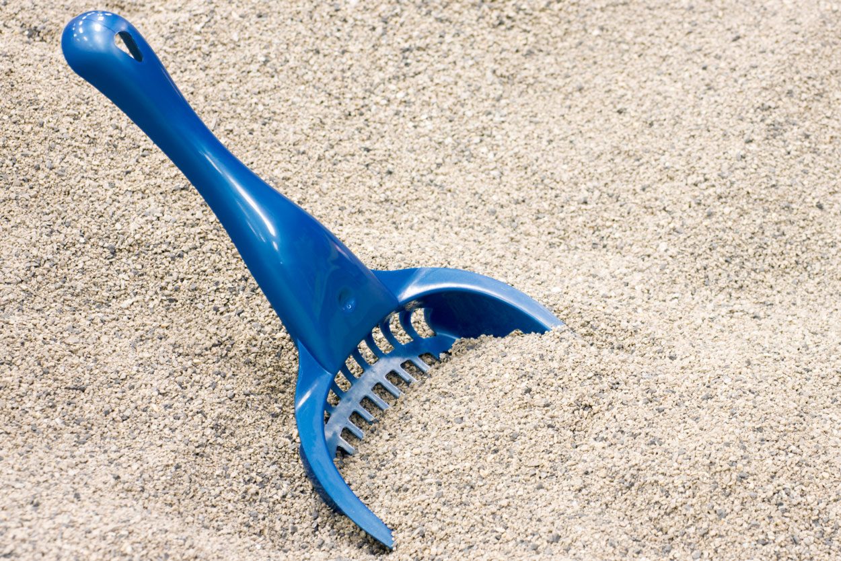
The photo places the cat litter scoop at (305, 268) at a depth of 54cm.
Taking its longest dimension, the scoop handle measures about 17cm.
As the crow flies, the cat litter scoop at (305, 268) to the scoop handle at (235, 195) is 4cm.
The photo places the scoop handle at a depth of 53cm.
